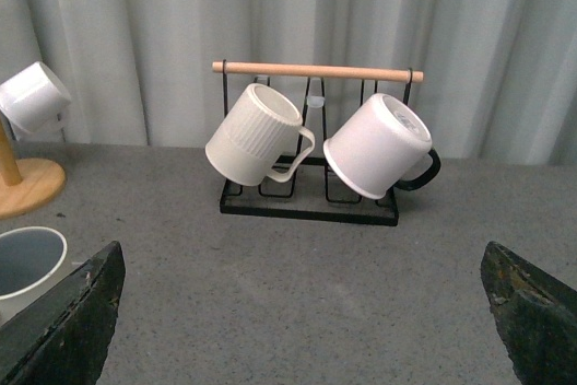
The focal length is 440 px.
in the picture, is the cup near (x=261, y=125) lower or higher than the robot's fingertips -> higher
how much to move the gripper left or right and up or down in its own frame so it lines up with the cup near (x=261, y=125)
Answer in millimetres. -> left by 6 millimetres, down by 139 millimetres
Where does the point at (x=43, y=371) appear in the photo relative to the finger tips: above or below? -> below
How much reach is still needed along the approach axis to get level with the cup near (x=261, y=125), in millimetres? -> 351 millimetres
